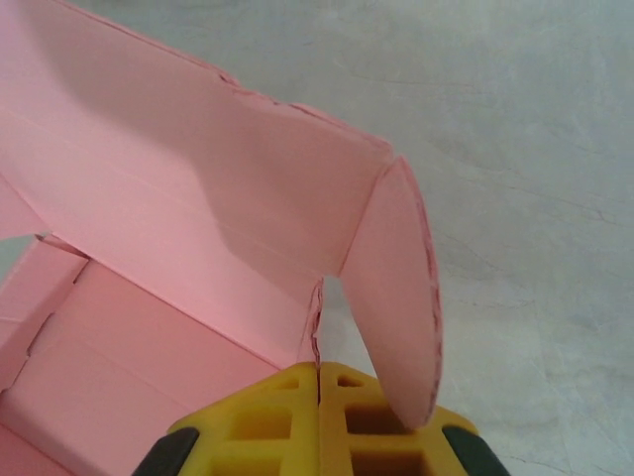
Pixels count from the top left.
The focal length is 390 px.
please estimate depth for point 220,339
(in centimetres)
21.6 cm
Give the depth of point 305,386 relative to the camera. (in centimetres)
7.8 cm
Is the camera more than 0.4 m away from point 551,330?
no
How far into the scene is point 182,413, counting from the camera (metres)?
0.208 m
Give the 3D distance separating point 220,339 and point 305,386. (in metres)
0.148 m
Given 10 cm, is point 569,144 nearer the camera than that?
no
